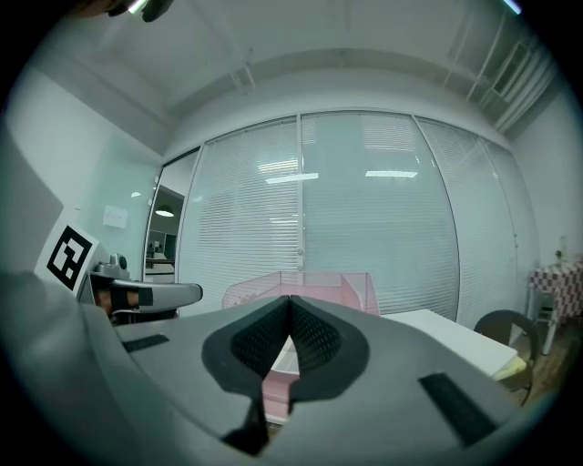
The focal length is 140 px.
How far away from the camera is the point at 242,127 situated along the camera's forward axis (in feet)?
3.780

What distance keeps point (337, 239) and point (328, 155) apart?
618 mm

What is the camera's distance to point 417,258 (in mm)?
646

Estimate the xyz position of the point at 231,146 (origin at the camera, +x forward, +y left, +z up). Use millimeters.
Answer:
(1165, 587, 822)

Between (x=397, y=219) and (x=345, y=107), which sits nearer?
(x=397, y=219)

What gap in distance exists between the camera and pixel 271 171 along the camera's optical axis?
0.990m

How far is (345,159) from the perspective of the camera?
873 mm

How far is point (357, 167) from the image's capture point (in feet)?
2.763

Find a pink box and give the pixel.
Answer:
(305, 285)

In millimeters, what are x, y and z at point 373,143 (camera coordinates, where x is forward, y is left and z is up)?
(850, -626, 665)

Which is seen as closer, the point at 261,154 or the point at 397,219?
the point at 397,219

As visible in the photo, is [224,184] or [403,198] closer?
[403,198]

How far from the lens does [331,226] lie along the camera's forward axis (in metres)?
0.807

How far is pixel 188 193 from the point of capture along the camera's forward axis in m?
1.137

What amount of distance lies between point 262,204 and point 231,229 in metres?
0.294

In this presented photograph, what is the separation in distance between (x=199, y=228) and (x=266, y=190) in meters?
0.645

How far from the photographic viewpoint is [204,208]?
1.056m

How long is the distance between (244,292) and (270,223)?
65.5cm
